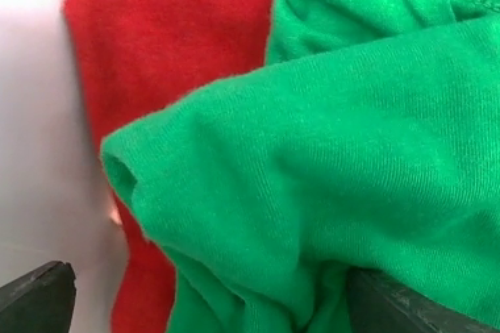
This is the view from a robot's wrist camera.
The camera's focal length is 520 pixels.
<question>How far ahead, along the approach direction, is the red shirt seen at (158, 24) from the gripper fingers? Answer in meters.</question>
<answer>0.075</answer>
<question>By how much, and which way, is the green shirt seen at (434, 155) off to the side of the gripper? Answer in meters.</question>
<answer>right by 0.051</answer>
<question>Work out how far the green shirt seen at (434, 155) is from the camera's viewpoint. Answer in meters.</question>
<answer>0.111</answer>
<question>Looking at the gripper, is the red shirt seen at (158, 24) off to its left or its right?</question>
<answer>left</answer>
